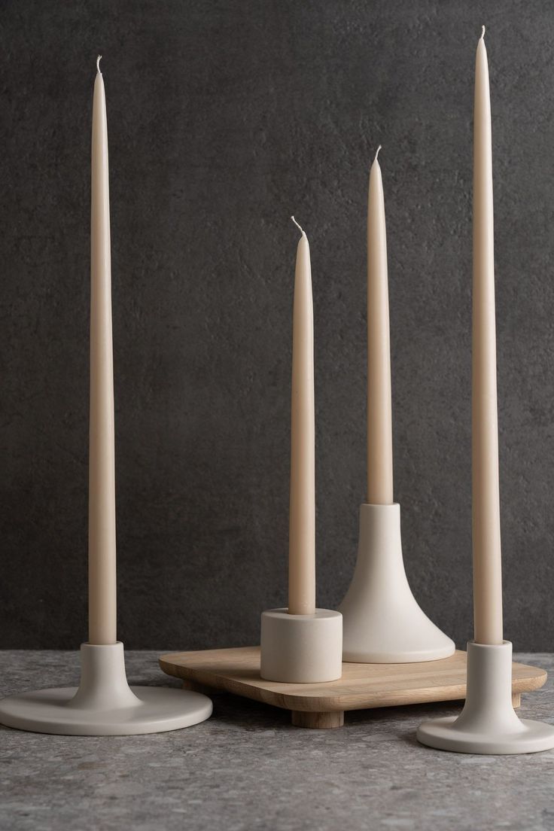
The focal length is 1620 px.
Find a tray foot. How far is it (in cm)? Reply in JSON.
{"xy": [318, 719], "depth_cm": 123.8}
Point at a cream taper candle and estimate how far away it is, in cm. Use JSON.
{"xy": [484, 378], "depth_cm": 115.0}
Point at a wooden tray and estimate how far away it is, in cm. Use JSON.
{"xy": [336, 693], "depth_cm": 120.9}
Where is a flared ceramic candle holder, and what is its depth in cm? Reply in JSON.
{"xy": [385, 600], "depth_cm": 136.0}
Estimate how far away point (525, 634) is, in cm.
163.9
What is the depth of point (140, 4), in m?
1.66
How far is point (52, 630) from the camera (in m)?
1.64
